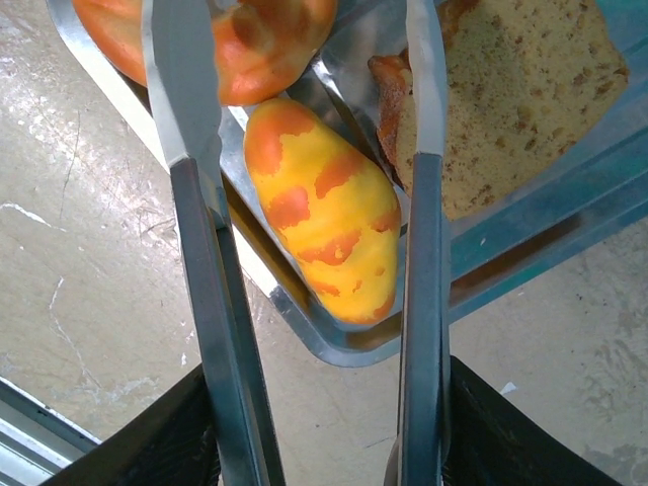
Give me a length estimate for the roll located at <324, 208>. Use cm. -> 11.8 cm
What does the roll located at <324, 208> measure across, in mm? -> 58 mm
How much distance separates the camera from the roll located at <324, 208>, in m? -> 0.173 m
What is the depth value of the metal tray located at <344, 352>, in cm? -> 24.1 cm
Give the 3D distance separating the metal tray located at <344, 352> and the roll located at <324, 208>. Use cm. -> 10.8 cm
